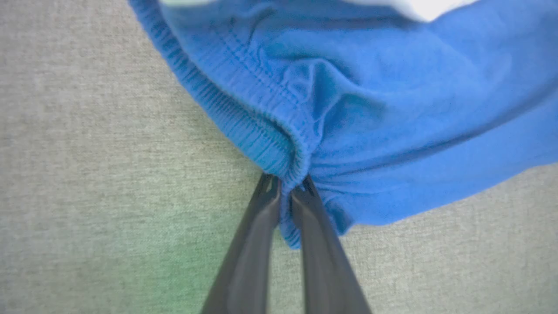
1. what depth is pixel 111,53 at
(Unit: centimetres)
8.9 cm
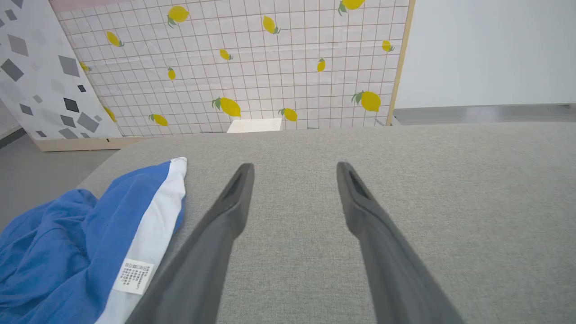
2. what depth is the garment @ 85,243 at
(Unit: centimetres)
20.8 cm
